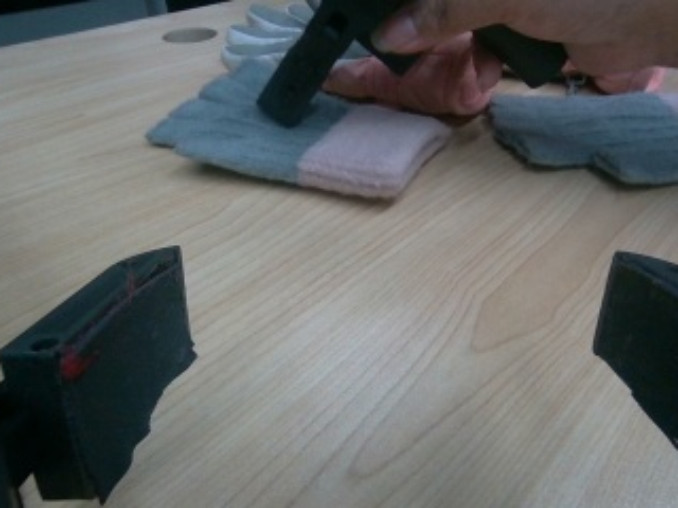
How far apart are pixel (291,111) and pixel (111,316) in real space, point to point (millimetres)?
190 mm
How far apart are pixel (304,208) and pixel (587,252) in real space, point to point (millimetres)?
126 mm
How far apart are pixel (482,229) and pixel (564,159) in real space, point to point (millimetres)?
76 mm
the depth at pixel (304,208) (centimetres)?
21.6 cm
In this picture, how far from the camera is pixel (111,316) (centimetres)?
7.0 cm
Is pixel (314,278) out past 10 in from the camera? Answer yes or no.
no
